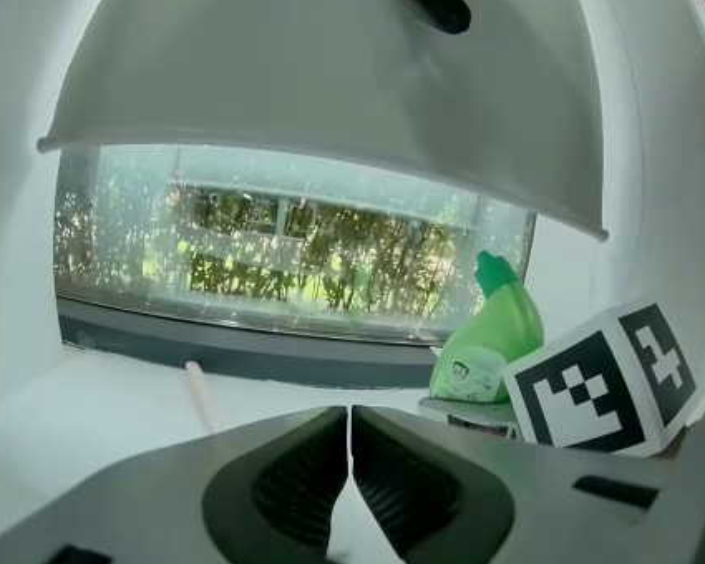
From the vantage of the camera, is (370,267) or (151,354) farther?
(370,267)

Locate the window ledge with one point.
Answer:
(102, 403)

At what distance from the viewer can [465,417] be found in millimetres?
148

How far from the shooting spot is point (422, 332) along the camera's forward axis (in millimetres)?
498

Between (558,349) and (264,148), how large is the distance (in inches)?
10.88

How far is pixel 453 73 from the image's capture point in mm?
222

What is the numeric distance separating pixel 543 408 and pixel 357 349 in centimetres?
33.2

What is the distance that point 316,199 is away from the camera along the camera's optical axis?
0.44 m

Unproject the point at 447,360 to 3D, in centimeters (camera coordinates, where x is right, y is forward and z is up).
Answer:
(7.1, 17.7, -5.9)

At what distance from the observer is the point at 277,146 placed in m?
0.22

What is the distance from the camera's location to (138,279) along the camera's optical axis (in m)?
0.42

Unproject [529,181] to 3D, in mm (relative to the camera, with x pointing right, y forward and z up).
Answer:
(208, 248, 119)

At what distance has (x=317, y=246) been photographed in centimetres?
45.2

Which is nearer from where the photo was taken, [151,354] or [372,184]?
[151,354]

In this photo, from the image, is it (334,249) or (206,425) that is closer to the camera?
(206,425)

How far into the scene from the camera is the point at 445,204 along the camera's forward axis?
0.46m

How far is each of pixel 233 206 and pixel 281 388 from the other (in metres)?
0.33

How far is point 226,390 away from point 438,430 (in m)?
0.34
